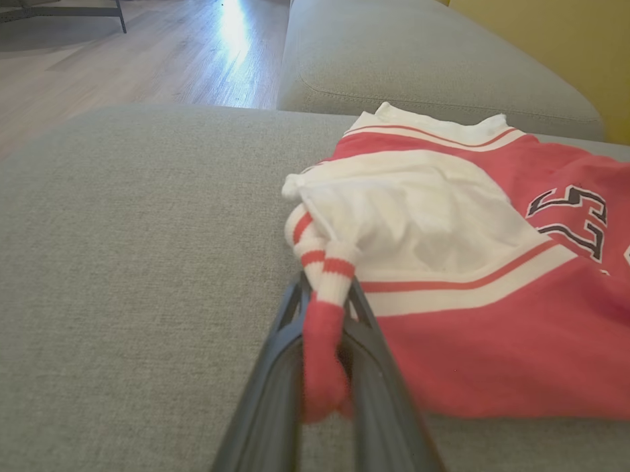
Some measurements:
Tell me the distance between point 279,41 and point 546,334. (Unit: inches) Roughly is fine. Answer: 84 in
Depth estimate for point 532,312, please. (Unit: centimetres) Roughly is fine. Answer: 13 cm
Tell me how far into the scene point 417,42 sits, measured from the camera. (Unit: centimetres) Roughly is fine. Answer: 62 cm
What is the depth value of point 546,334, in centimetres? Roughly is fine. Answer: 12 cm
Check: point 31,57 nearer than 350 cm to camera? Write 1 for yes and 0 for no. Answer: 1
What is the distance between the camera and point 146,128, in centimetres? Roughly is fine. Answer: 29 cm
